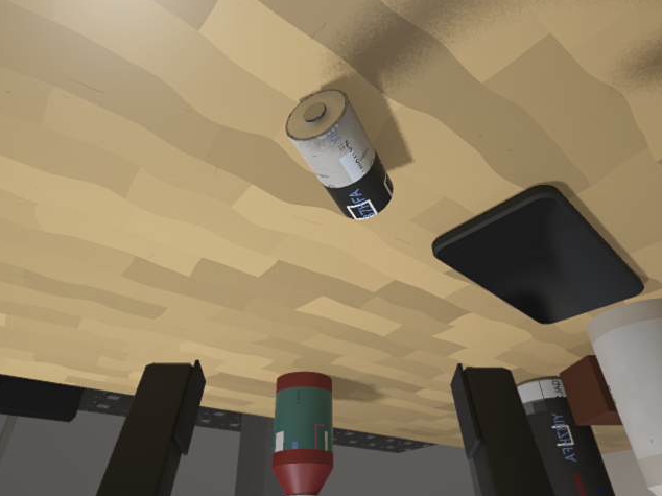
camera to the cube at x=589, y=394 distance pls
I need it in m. 0.392 m
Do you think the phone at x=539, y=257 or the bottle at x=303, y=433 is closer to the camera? the phone
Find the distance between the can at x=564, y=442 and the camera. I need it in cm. 40.6 cm
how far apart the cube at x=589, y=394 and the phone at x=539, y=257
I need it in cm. 22.8 cm
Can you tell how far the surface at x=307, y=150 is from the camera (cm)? 15.5 cm
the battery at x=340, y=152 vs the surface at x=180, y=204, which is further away the surface at x=180, y=204
